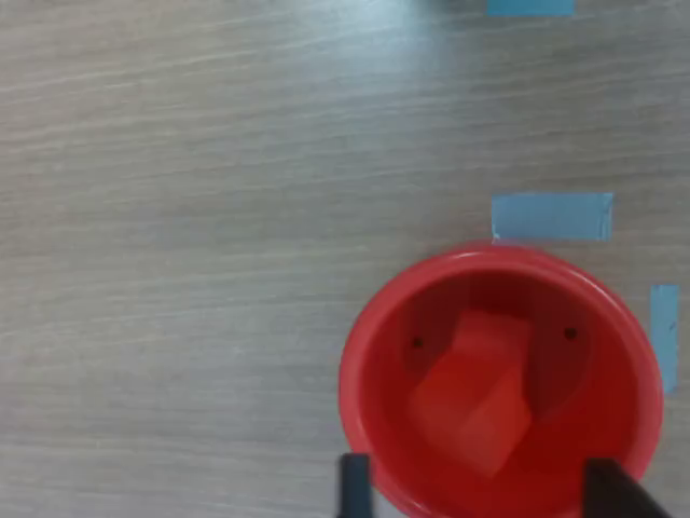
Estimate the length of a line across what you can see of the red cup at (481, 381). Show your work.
Actual span ~ 9.3 cm
Opposite edges: (340, 381), (660, 381)
Span in the image = 660 - 340 = 320 px
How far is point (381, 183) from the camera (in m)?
0.269
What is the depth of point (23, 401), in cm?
32.9
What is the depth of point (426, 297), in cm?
26.6
